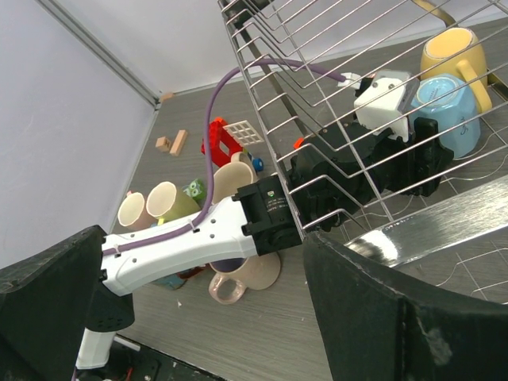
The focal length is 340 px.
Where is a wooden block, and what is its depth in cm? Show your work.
Pixel: (182, 134)
Opposite edges: (173, 154), (184, 130)
Apparent size = sqrt((184 - 173)^2 + (154 - 130)^2) = 26 px
Actual size: about 7.7 cm
Depth = focal length * actual size / apparent size = 340 * 7.7 / 26 = 100.7 cm
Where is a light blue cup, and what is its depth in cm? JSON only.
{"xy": [451, 110], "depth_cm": 40.9}
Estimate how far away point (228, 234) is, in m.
0.376
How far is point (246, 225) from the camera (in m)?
0.373
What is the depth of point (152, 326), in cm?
74.2
